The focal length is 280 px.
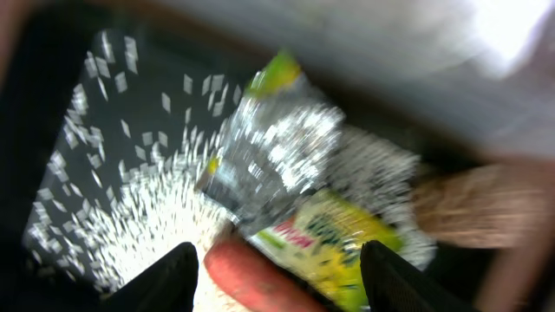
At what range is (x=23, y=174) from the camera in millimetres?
168

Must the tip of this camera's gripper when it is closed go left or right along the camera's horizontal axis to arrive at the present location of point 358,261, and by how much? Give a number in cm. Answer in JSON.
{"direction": "right", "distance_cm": 4.7}

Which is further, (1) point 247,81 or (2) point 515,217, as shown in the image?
(1) point 247,81

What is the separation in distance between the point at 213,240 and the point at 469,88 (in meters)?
0.186

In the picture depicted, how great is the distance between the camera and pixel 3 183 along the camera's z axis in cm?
16.3

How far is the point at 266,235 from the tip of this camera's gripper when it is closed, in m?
0.068

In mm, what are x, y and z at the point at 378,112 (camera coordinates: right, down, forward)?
(61, -27, 174)

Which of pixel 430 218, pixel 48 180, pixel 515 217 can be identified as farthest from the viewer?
pixel 48 180

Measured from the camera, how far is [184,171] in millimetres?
176

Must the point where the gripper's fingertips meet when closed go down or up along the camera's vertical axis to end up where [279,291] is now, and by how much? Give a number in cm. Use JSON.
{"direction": "down", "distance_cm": 4.5}

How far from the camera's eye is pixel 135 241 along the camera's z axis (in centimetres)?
18.0

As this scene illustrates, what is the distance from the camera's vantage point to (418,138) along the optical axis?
175mm

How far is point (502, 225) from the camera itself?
5.16 inches

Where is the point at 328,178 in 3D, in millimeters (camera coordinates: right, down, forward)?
(30, 14, 176)

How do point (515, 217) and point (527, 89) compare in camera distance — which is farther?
point (527, 89)

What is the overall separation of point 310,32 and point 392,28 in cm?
5.0

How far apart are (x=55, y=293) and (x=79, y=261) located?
0.026 m

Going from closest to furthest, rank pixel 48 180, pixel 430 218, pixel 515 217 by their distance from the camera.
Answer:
pixel 515 217, pixel 430 218, pixel 48 180

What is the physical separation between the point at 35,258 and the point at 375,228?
0.219 meters

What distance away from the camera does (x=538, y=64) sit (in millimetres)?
171

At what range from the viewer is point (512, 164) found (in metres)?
0.178

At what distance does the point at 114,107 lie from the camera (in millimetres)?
174

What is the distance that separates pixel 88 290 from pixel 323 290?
0.152m

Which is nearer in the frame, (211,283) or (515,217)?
(515,217)

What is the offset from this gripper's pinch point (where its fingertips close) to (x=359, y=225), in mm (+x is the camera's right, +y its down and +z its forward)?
(48, 7, 71)

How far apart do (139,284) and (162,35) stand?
0.502ft

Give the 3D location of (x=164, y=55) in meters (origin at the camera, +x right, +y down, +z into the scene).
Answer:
(-0.071, -0.062, 0.172)
